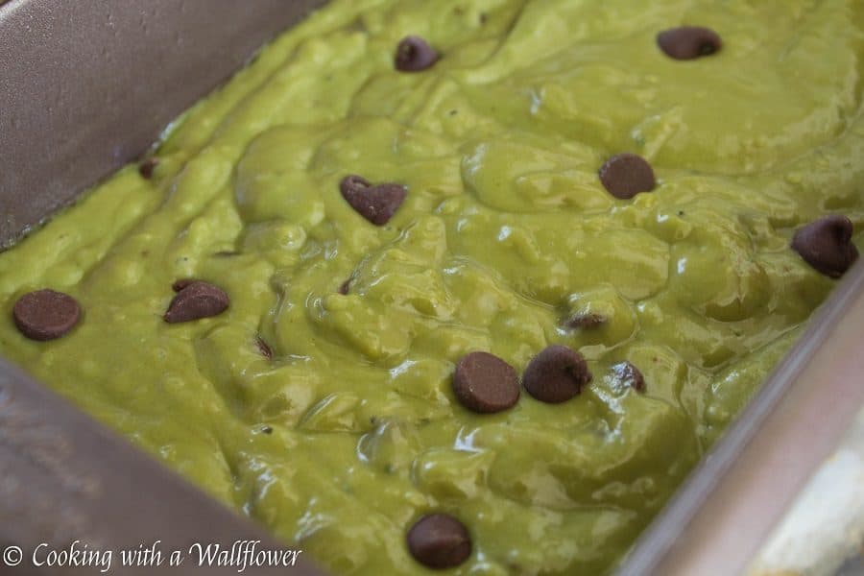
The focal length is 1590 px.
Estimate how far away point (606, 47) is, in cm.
30.1
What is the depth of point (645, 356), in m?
0.243
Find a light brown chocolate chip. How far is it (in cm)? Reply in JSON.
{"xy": [556, 374], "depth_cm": 23.7}
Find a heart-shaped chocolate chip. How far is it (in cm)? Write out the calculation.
Position in the image: (372, 198)
Edges: (339, 186), (398, 206)
Apparent size = √((398 - 339)² + (206 - 186)²) = 62 px
Real size ≈ 1.1 cm
Distance = focal length × real size / apparent size = 1590 × 1.1 / 62 = 28.2 cm
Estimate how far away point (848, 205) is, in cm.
26.8
